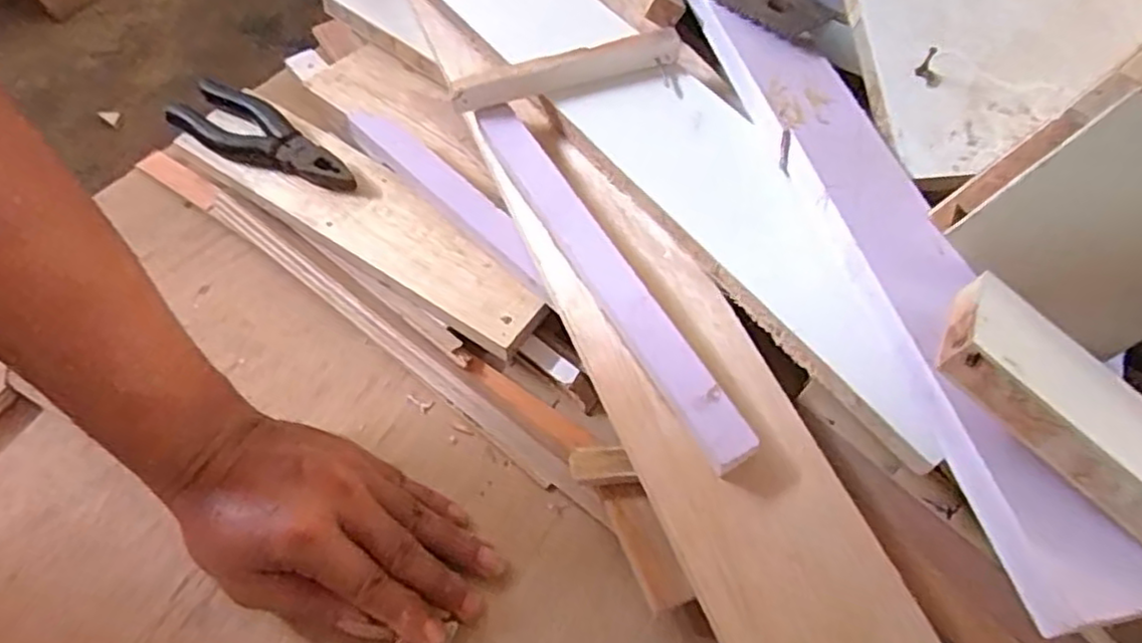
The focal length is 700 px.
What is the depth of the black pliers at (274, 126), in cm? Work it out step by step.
Edge pixels: (172, 104), (350, 192)
True span across the view ≈ 13.8 cm
Span in the image = sqrt((350 - 172)^2 + (192 - 104)^2) = 199 px
Distance from the camera = focal length * true span / span in the image = 700 * 13.8 / 199 = 48.5 cm
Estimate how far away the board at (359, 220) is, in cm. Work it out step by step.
Edge pixels: (181, 136), (518, 347)
True span across the view ≈ 26.9 cm
Span in the image = sqrt((518 - 181)^2 + (347 - 136)^2) = 398 px
Distance from the camera = focal length * true span / span in the image = 700 * 26.9 / 398 = 47.3 cm
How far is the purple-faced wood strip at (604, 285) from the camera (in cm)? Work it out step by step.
Edge pixels: (487, 110), (743, 460)
True span across the view ≈ 23.5 cm
Span in the image = sqrt((743 - 487)^2 + (460 - 110)^2) = 434 px
Distance from the camera = focal length * true span / span in the image = 700 * 23.5 / 434 = 37.9 cm
